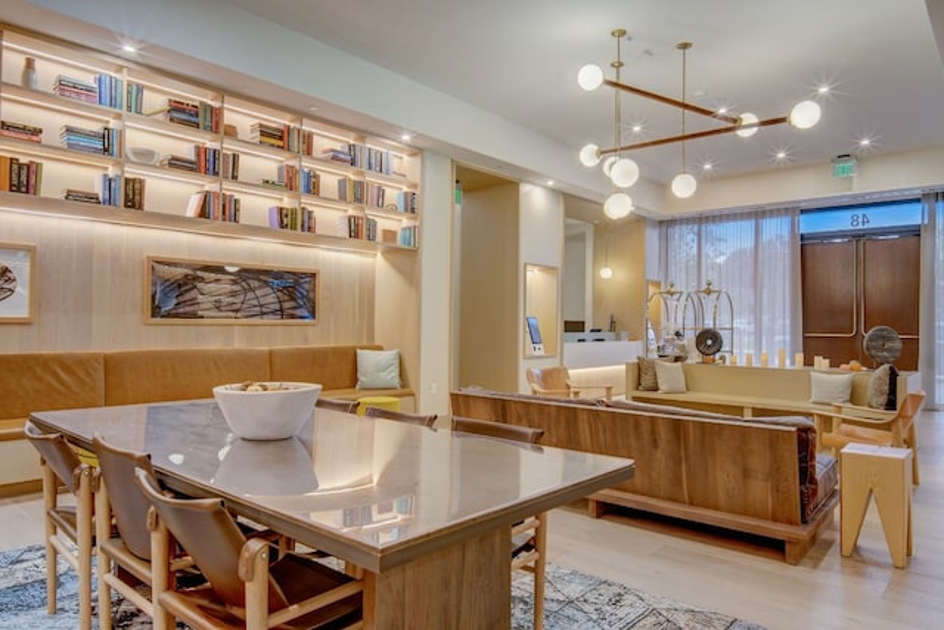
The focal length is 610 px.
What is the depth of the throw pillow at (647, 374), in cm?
683.2
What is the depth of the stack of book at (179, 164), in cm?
459.4
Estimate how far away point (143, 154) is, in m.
4.44
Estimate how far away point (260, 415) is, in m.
1.98
